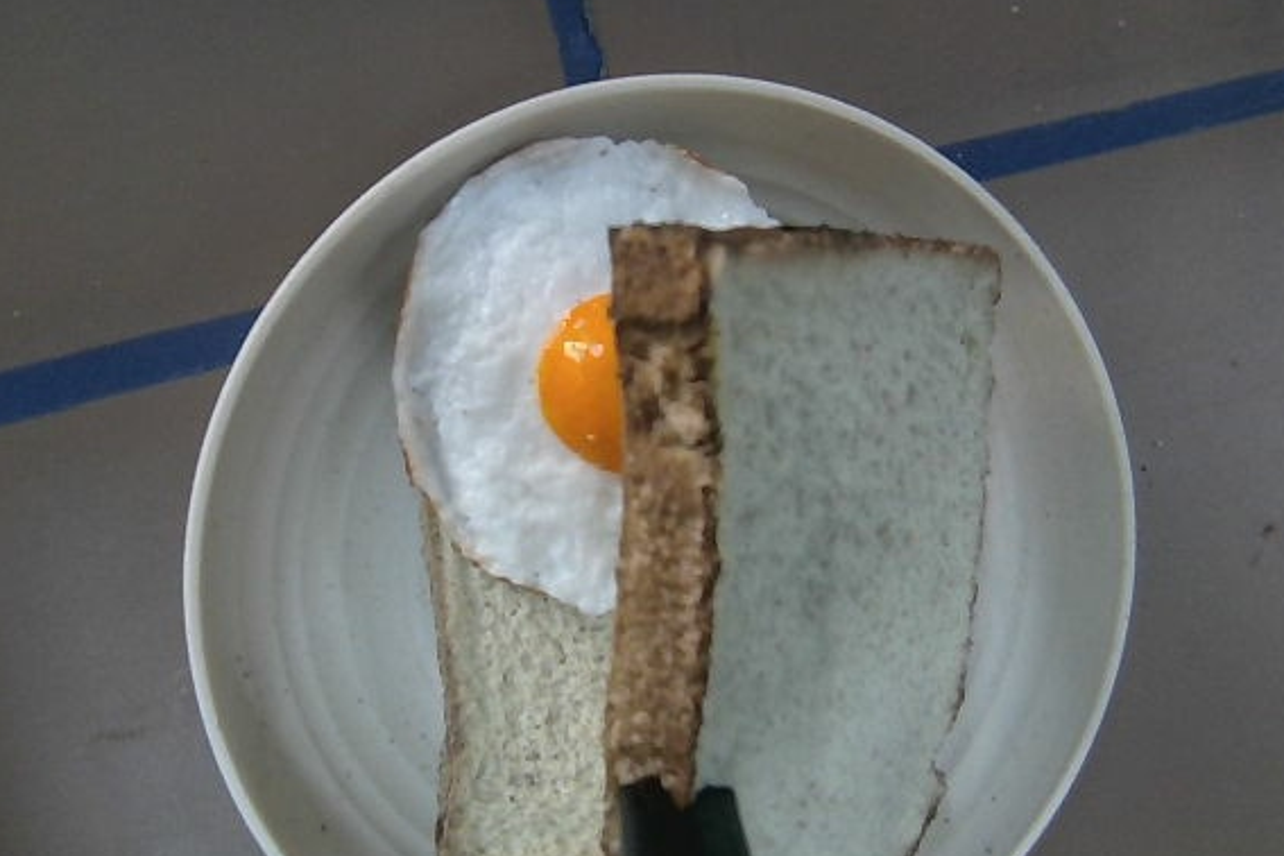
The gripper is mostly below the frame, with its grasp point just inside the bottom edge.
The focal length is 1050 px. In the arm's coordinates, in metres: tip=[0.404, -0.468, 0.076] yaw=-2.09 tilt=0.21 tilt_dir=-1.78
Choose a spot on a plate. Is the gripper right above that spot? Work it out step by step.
Plate: pixel (309, 617)
Where the gripper would land: (600, 740)
Gap right in the picture ≈ -0.057 m
Gap up in the picture ≈ 0.029 m
Picture right, in the arm's axes = (cos(yaw), sin(yaw)) = (cos(-2.09), sin(-2.09)) = (-0.496, -0.868)
Picture up, in the arm's axes = (-sin(yaw), cos(yaw)) = (0.868, -0.496)
Move = gap right × picture right + gap up × picture up = -0.057 × (-0.496, -0.868) + 0.029 × (0.868, -0.496) = (0.053, 0.035) m
Target = tip + move = (0.404, -0.468) + (0.053, 0.035) = (0.457, -0.433) m
Length of the move = √(0.053² + 0.035²) = 0.064 m
Lined up (within 0.02 m)? 0.064 ≥ 0.02, so no
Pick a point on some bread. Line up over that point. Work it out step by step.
Bread: pixel (807, 367)
Where the gripper would land: (600, 740)
Gap right in the picture ≈ 0.017 m
Gap up in the picture ≈ 0.072 m
Picture right, in the arm's axes = (cos(yaw), sin(yaw)) = (cos(-2.09), sin(-2.09)) = (-0.496, -0.868)
Picture up, in the arm's axes = (-sin(yaw), cos(yaw)) = (0.868, -0.496)
Move = gap right × picture right + gap up × picture up = 0.017 × (-0.496, -0.868) + 0.072 × (0.868, -0.496) = (0.054, -0.050) m
Target = tip + move = (0.404, -0.468) + (0.054, -0.050) = (0.458, -0.518) m
Length of the move = √(0.054² + (-0.050)²) = 0.074 m
Already lined up (within 0.02 m)? 0.074 ≥ 0.02, so no
